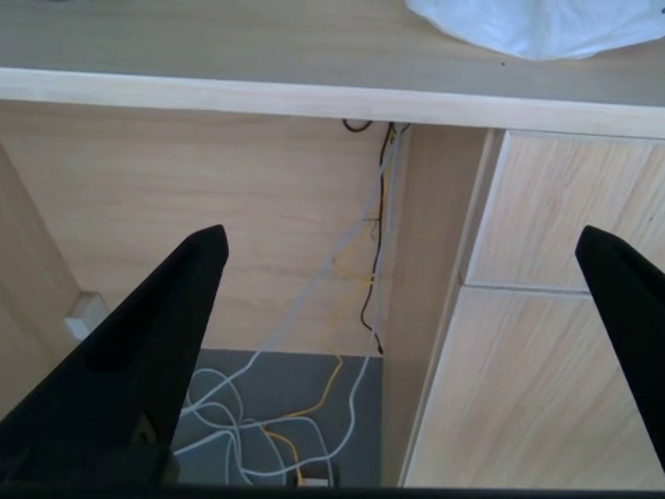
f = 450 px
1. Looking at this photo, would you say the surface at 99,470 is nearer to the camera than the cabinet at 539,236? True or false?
true
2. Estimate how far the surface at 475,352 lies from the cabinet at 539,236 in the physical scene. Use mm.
128 millimeters
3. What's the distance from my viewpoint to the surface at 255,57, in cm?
25.8 centimeters
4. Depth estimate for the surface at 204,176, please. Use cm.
82.8 centimeters
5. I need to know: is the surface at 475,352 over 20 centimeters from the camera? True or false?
true
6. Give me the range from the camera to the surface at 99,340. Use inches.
3.4 inches
